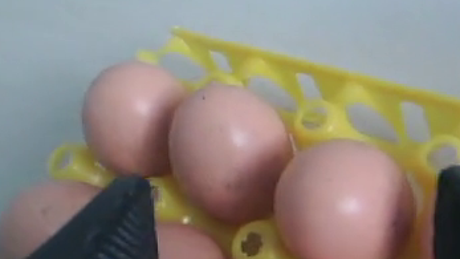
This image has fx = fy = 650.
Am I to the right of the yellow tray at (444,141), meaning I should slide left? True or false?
false
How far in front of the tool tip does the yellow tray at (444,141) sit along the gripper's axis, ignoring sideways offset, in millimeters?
86 mm
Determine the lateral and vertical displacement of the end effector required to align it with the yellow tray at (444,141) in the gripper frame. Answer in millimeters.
right by 51 mm and down by 33 mm
